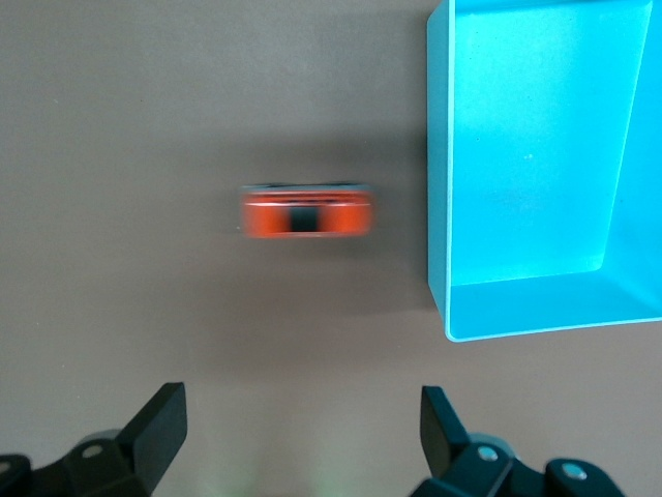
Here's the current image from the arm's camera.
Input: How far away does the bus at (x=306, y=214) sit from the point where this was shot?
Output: About 413 mm
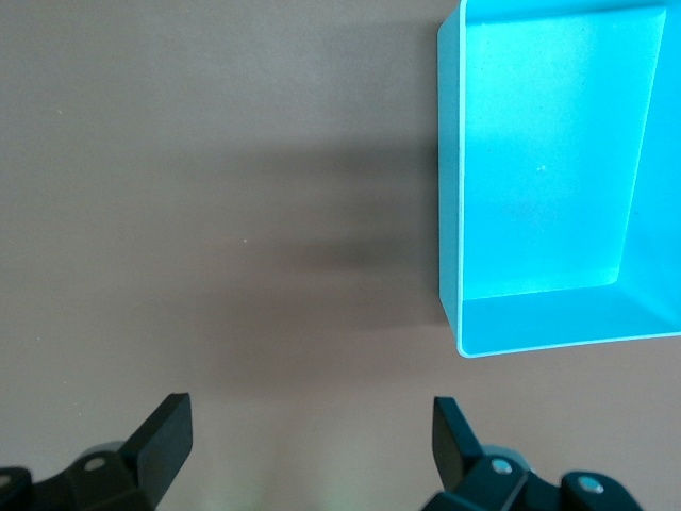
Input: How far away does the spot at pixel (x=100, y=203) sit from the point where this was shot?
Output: About 437 mm
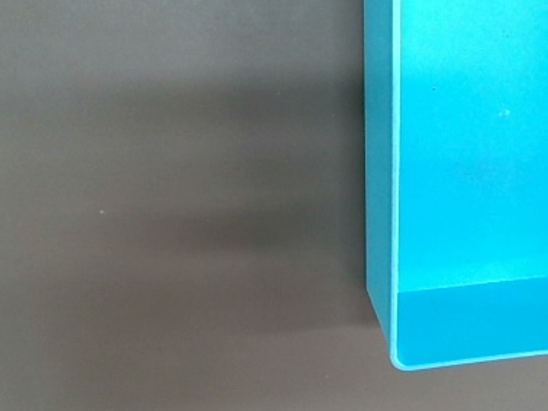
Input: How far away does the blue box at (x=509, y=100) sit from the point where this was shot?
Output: About 465 mm
